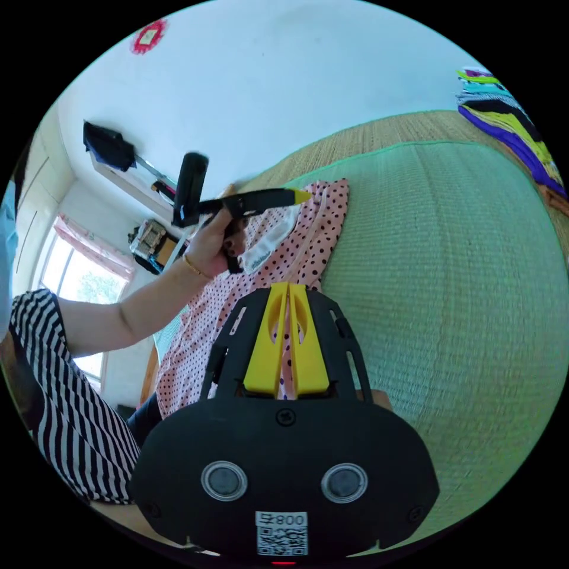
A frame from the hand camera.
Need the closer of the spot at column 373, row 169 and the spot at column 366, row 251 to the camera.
The spot at column 366, row 251

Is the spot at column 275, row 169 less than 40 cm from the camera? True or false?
False

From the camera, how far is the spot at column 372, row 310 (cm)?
23 cm

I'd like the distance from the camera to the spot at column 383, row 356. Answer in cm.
19 cm

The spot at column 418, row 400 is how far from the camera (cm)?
13 cm

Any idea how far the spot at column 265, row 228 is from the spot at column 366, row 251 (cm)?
38 cm

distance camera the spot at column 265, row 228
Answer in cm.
55 cm

